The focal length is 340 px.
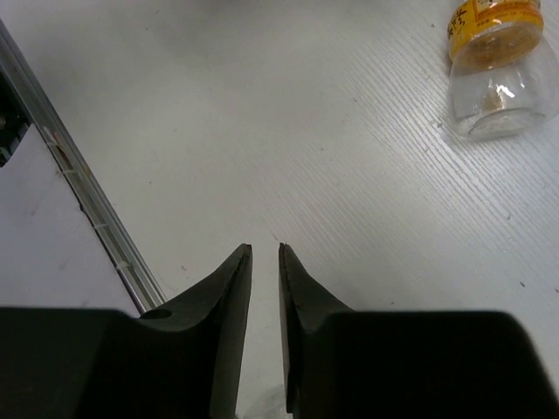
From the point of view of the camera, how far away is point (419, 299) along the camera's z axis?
11.40 inches

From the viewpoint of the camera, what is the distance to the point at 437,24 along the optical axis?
28.2 cm

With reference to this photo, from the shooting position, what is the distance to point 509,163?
0.263 metres

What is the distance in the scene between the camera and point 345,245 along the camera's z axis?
315 millimetres

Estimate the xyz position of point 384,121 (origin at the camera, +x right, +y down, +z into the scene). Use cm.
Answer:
(9.2, -8.2, 29.9)

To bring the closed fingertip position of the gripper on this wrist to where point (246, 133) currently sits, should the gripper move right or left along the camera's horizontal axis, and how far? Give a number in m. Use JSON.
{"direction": "left", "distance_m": 0.028}

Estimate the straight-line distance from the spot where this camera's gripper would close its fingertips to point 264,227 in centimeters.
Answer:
19.8

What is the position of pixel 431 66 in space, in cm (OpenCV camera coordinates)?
(12.7, -12.4, 28.4)

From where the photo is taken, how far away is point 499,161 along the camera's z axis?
265 millimetres

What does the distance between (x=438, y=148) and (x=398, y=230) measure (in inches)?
2.95

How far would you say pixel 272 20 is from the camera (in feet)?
1.116

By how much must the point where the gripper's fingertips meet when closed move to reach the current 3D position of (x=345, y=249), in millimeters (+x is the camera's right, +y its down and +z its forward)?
(67, 15, 165)

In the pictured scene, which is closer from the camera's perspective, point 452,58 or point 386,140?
point 452,58

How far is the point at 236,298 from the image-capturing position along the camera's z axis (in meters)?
0.098

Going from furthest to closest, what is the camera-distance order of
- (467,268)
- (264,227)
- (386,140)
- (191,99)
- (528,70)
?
(191,99) > (264,227) > (386,140) > (467,268) > (528,70)

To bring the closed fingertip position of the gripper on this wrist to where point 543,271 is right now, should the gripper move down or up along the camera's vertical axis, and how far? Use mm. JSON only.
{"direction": "down", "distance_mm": 27}

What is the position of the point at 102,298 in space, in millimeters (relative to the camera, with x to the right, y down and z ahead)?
(-227, 107, 436)

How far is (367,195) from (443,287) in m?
0.100

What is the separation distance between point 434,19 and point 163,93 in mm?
289

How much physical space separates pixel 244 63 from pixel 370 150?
162 mm

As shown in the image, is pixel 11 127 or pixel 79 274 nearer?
pixel 79 274

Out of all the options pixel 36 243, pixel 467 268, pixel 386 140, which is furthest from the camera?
pixel 36 243

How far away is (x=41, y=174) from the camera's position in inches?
18.96

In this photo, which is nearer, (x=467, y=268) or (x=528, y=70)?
(x=528, y=70)

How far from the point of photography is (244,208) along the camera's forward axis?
1.169 feet

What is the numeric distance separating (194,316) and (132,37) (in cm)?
44.7
